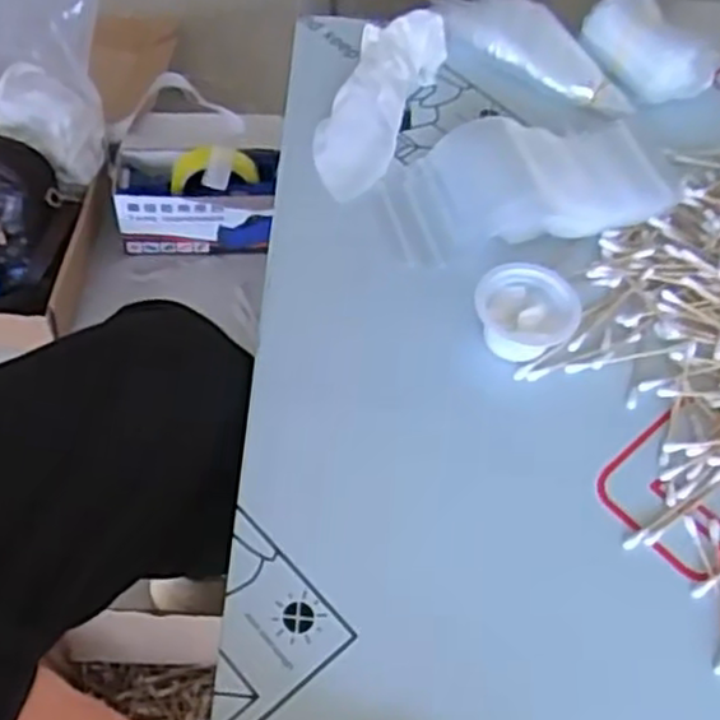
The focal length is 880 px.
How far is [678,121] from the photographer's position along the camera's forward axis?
59.4 cm

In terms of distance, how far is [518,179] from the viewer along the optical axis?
1.696ft

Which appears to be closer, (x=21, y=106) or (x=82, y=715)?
(x=82, y=715)

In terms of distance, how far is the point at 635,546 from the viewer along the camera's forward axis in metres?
0.420

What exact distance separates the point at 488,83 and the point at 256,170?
480mm

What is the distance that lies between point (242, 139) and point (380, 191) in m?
0.561

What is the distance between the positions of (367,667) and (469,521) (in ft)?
0.292

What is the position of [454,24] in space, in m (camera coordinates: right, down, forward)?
(0.062, -0.222, 0.592)

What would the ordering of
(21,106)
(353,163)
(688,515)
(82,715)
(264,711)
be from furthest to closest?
(21,106), (353,163), (688,515), (264,711), (82,715)

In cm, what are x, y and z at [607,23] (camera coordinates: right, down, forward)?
(16.5, -22.4, 59.9)

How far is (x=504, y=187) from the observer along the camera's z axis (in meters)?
0.515

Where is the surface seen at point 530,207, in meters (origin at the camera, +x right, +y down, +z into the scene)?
(0.096, -0.086, 0.502)

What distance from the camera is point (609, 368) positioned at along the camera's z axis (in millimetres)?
474

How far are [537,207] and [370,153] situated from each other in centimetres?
11.0

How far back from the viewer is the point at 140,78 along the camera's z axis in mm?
1278

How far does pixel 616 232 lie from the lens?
519 mm

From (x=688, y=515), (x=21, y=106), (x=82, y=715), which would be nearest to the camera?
(x=82, y=715)

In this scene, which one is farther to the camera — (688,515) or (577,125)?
(577,125)

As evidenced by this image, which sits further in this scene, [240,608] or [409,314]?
[409,314]

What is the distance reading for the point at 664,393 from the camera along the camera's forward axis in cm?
46.4

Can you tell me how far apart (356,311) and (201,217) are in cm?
59.6

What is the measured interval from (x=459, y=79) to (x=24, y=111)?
583 mm

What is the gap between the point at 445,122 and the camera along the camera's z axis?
0.574m
